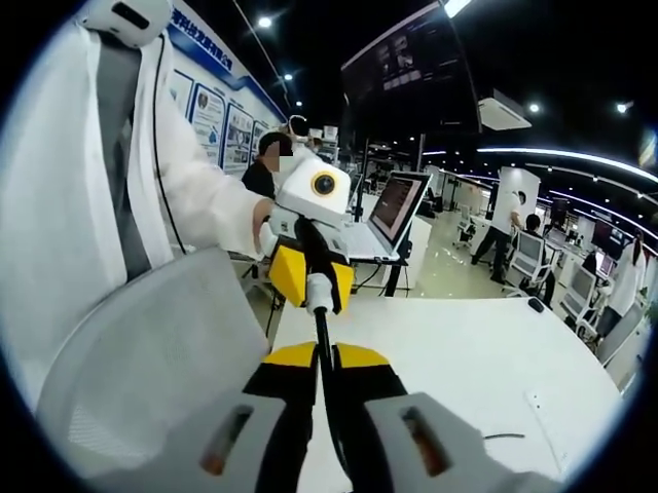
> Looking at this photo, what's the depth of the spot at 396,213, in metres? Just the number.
0.624
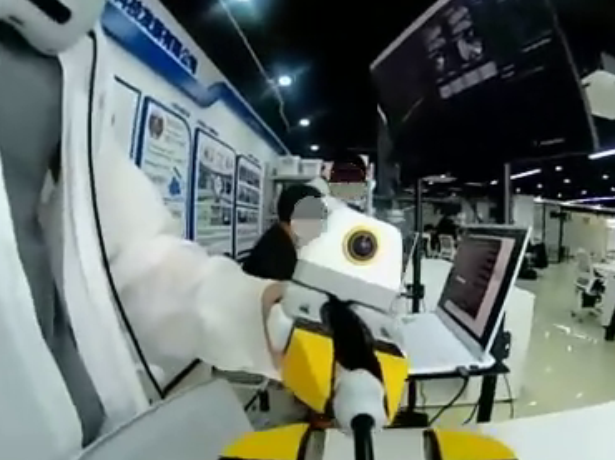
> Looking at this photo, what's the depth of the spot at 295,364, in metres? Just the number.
0.161
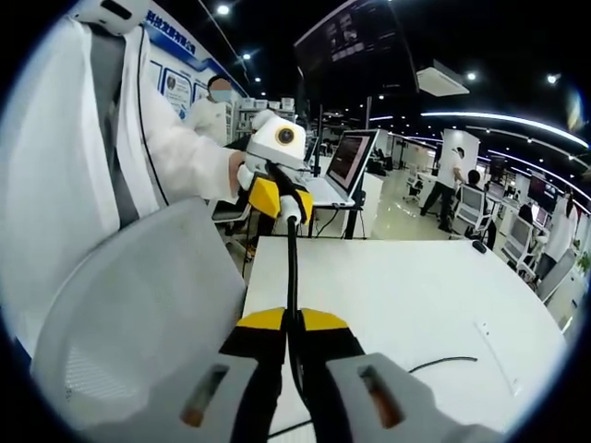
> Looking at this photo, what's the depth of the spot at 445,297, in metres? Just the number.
0.394
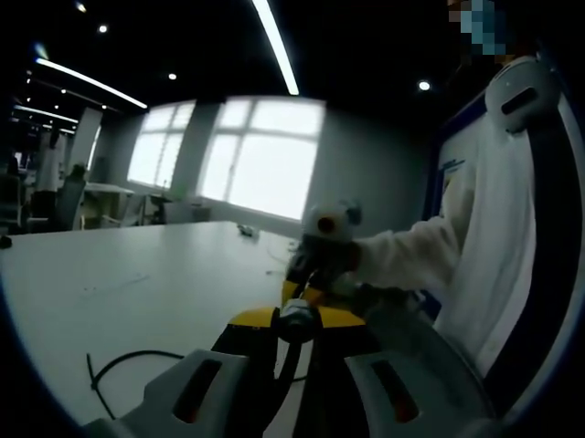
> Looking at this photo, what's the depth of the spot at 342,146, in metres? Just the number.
2.287
